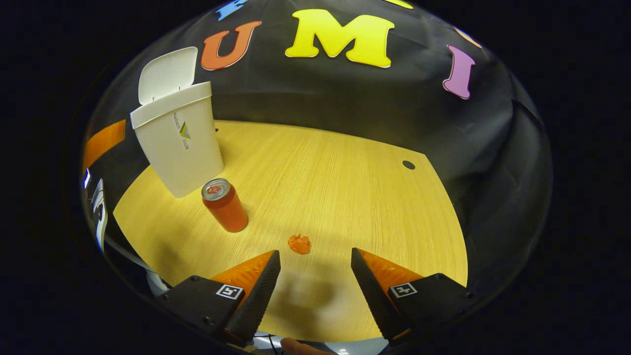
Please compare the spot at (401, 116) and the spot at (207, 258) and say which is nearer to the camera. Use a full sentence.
Between the spot at (401, 116) and the spot at (207, 258), the one more in the foreground is the spot at (207, 258).
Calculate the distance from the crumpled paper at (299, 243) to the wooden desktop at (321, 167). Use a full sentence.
Measured point to point, the crumpled paper at (299, 243) and the wooden desktop at (321, 167) are 25.5 centimetres apart.
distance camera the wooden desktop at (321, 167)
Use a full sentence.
The depth of the wooden desktop at (321, 167) is 44.4 centimetres.
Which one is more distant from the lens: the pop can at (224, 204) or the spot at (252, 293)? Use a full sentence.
From the camera's viewpoint, the farther of the pop can at (224, 204) and the spot at (252, 293) is the pop can at (224, 204).
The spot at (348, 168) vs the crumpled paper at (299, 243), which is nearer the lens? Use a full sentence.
Looking at the spot at (348, 168) and the crumpled paper at (299, 243), the camera sits closer to the crumpled paper at (299, 243).
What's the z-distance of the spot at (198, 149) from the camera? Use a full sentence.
The range from the camera to the spot at (198, 149) is 29.0 centimetres.
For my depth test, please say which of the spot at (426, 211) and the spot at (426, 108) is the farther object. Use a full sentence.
Out of the spot at (426, 211) and the spot at (426, 108), the one further from the camera is the spot at (426, 108).
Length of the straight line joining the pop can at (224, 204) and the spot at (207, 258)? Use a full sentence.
The distance from the pop can at (224, 204) to the spot at (207, 258) is 14.1 centimetres.
